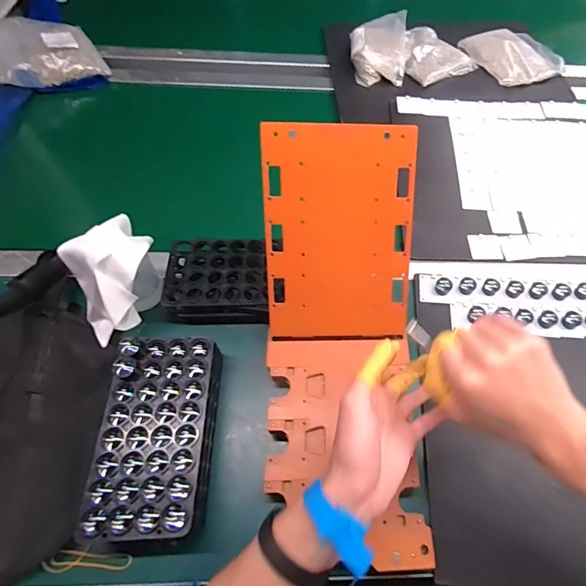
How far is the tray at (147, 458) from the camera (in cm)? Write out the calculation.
Edges: (184, 338), (135, 553)
True size ≈ 23.5 cm
Apparent size = sqrt((184 - 135)^2 + (553 - 338)^2) = 221 px
Focal length ≈ 390 px
Distance from the camera = focal length * true size / apparent size = 390 * 23.5 / 221 = 41.5 cm
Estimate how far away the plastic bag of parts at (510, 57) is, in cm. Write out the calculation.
Edges: (457, 43), (562, 72)
True size ≈ 22.8 cm
Apparent size = sqrt((562 - 457)^2 + (72 - 43)^2) = 109 px
Distance from the camera = focal length * true size / apparent size = 390 * 22.8 / 109 = 81.6 cm
